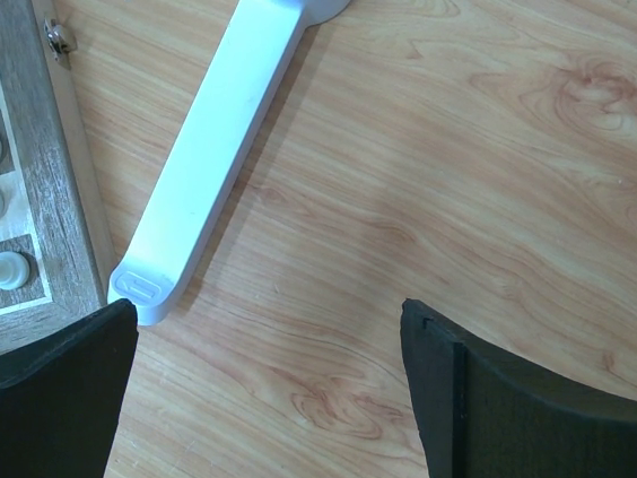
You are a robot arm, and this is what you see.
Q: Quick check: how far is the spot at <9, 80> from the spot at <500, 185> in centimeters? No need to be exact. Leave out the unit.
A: 24
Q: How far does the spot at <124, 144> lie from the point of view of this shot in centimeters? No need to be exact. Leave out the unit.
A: 24
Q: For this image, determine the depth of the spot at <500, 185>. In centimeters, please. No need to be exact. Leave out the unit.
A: 23
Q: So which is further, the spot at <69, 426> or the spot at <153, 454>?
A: spot at <153, 454>
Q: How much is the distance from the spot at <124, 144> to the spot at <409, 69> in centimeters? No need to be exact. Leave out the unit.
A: 15
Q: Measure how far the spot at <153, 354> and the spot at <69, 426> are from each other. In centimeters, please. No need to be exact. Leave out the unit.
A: 15
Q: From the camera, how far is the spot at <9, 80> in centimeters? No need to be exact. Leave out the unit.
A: 22
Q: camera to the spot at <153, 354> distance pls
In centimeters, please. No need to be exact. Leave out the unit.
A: 24
